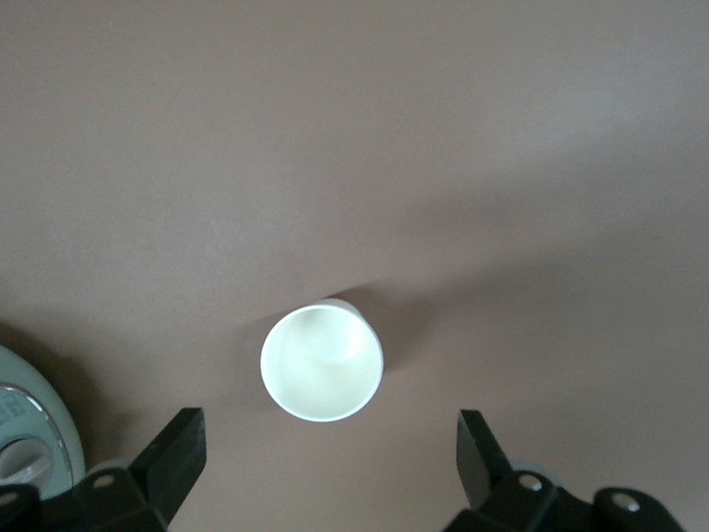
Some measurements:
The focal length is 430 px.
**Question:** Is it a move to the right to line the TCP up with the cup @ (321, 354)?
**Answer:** No.

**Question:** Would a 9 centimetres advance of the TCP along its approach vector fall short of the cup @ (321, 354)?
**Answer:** Yes.

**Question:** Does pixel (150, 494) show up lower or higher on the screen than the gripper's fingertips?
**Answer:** Lower.

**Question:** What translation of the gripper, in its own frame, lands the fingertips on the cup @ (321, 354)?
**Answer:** Left: 2.0 centimetres; down: 2.2 centimetres; forward: 18.5 centimetres.

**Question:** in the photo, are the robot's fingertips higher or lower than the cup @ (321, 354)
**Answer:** Lower.

